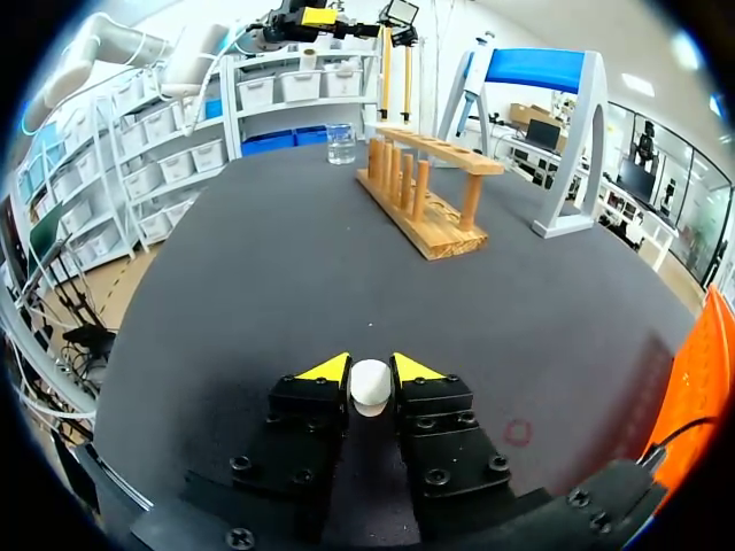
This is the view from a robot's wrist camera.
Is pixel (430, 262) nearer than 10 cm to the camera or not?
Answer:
nope
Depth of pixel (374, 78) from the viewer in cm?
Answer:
172
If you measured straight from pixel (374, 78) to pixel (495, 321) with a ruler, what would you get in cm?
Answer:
237
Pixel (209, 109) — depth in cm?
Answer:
122
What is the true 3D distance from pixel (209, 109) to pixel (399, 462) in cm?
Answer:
213
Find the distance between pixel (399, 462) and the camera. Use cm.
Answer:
8
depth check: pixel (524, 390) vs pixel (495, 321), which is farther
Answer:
pixel (495, 321)
